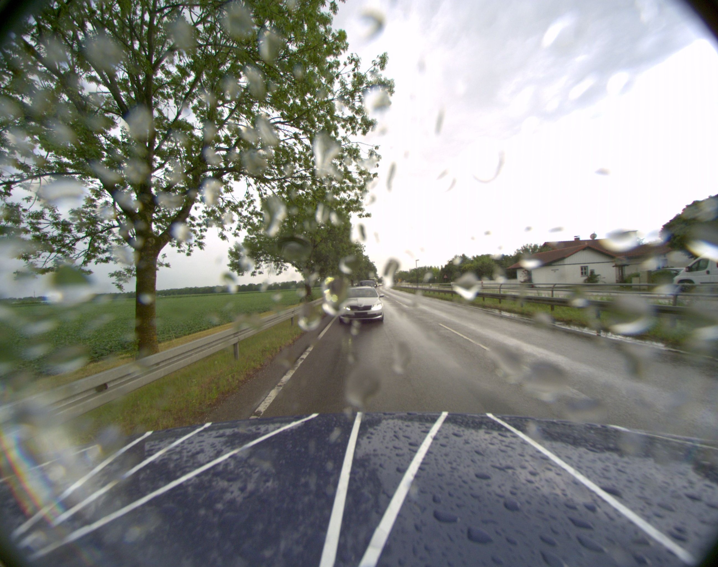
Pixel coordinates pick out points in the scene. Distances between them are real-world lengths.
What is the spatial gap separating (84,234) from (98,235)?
2.50ft

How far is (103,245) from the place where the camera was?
9.49 meters

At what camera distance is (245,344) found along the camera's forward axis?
5250mm

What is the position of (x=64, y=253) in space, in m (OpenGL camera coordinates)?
(-9.73, 1.07, -8.28)

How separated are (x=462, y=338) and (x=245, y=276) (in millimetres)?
21811

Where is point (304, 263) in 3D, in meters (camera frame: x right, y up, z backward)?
(-5.47, 2.20, -24.81)

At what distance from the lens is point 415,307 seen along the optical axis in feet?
52.6

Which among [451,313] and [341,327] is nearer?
[341,327]

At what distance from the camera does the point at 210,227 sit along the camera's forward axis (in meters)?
12.2

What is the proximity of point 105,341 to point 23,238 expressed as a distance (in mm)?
8965

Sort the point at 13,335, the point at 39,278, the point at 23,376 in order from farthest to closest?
1. the point at 13,335
2. the point at 23,376
3. the point at 39,278

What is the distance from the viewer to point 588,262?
28.8 meters

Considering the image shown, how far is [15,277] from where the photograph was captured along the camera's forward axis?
689 centimetres

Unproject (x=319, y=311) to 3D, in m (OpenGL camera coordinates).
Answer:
(-2.38, -1.48, -14.61)

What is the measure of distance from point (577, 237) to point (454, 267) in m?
20.2

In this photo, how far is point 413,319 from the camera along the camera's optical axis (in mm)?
10958

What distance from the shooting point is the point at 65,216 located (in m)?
8.14

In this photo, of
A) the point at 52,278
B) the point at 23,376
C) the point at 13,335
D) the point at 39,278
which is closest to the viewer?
the point at 39,278

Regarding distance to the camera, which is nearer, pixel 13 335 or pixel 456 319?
pixel 456 319

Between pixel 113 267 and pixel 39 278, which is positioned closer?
pixel 39 278

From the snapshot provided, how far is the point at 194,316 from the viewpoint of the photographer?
26694 mm

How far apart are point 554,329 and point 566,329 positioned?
2.46 ft

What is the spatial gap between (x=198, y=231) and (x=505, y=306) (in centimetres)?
1654
